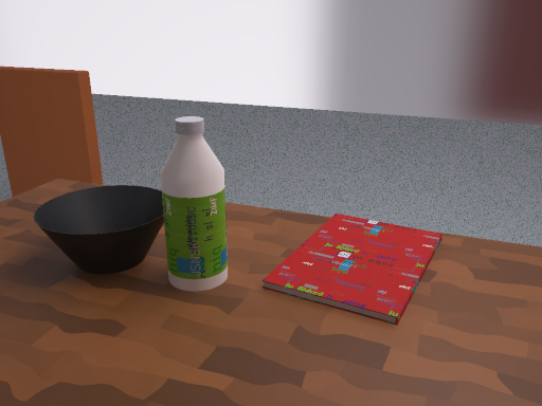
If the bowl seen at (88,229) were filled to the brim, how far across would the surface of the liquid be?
15.8 cm.
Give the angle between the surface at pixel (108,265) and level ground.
60°.
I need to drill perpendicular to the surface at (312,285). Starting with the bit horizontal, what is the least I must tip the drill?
90°.
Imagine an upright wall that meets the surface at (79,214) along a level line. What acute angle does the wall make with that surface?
29°.
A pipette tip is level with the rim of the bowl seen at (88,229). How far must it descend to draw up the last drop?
6.5 cm.
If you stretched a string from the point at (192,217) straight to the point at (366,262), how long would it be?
21.9 cm.
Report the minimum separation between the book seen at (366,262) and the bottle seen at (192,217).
4.6 cm.
